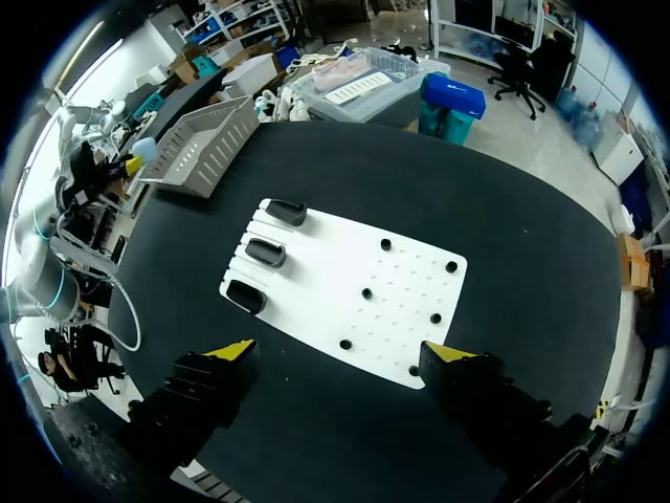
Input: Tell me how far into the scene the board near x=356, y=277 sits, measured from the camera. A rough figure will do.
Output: 25 cm
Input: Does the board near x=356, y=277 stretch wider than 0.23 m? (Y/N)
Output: N
